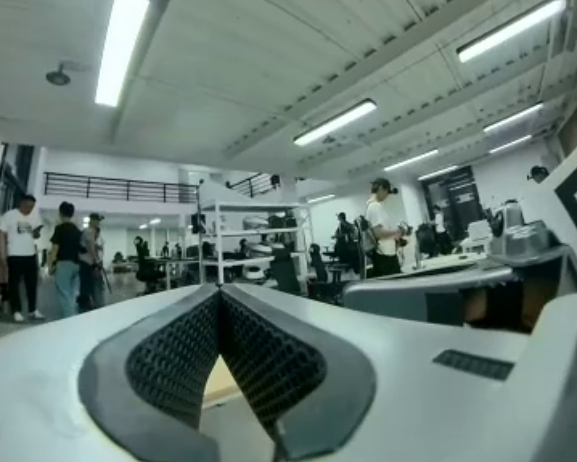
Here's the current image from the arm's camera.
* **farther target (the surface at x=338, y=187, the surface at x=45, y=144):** the surface at x=338, y=187
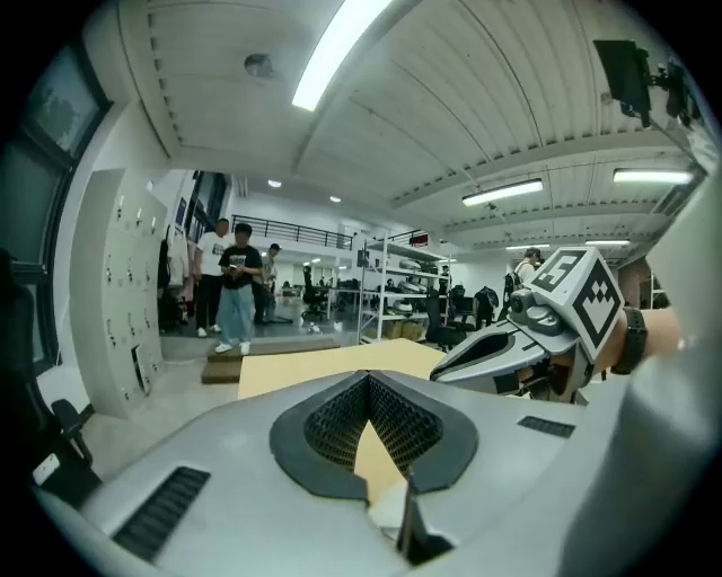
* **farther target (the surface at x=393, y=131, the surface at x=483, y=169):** the surface at x=483, y=169
